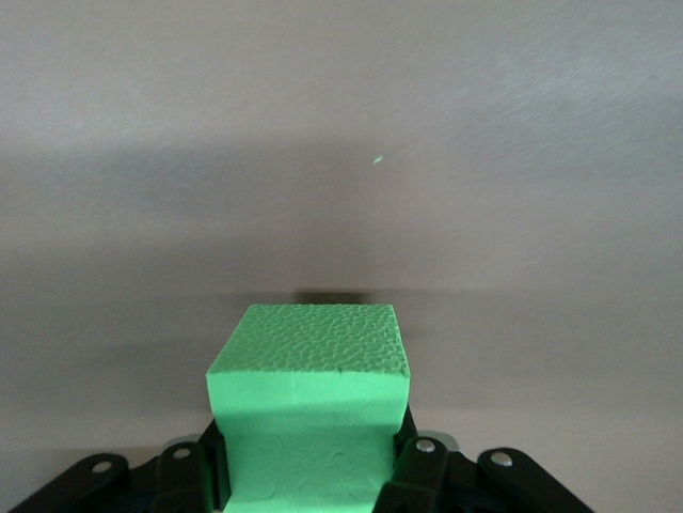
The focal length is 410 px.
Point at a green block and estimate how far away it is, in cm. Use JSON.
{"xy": [310, 379], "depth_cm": 11.5}
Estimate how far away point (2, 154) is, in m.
0.191
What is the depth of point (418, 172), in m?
0.178
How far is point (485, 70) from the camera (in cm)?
16.5
